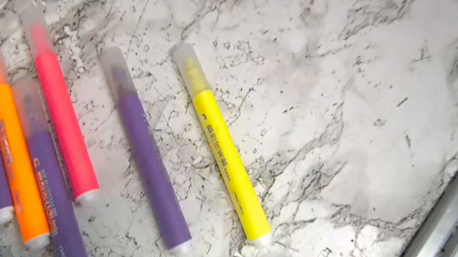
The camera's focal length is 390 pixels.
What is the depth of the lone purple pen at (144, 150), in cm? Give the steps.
True span ~ 13.4 cm
Edge pixels: (106, 47), (181, 249)
Span in pixels = sqrt((181 - 106)**2 + (249 - 47)**2) = 215 px
Distance = focal length * true span / span in pixels = 390 * 13.4 / 215 = 24.3 cm
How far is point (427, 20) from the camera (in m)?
0.324
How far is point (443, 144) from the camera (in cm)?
28.5
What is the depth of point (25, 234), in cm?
22.5
